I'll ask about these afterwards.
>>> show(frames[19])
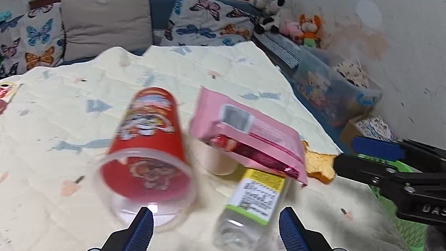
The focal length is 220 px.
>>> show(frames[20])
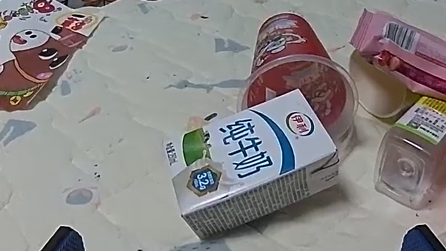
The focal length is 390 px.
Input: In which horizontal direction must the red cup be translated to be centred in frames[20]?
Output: Left.
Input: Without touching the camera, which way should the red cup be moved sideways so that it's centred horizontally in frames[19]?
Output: Right.
